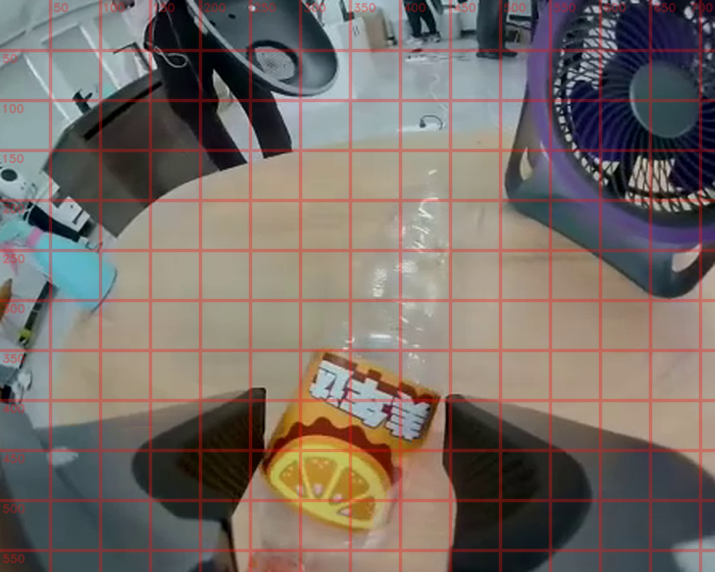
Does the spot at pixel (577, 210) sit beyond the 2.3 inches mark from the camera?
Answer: yes
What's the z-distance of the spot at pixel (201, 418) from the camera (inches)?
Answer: 2.2 inches
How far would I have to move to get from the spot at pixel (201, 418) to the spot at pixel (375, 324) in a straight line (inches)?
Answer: 4.6 inches
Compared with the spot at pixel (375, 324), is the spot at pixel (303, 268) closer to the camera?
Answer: no
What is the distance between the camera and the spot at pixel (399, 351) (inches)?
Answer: 5.7 inches
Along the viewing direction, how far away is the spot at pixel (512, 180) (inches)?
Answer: 6.2 inches
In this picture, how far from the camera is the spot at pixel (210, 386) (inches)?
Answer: 6.4 inches
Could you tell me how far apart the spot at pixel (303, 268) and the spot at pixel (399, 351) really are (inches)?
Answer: 4.1 inches
